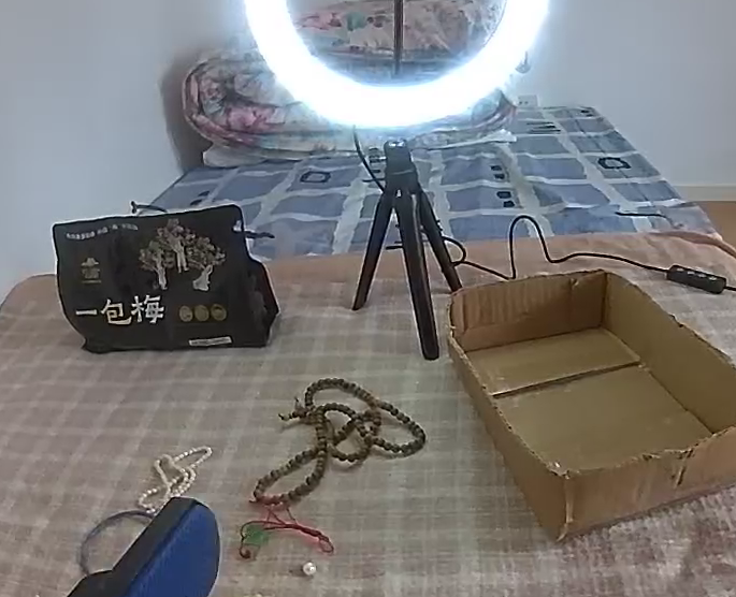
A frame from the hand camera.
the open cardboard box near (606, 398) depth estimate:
508 mm
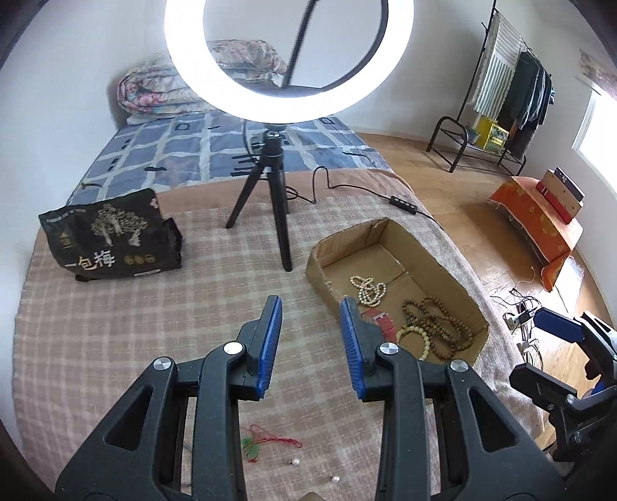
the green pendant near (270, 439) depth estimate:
195 mm
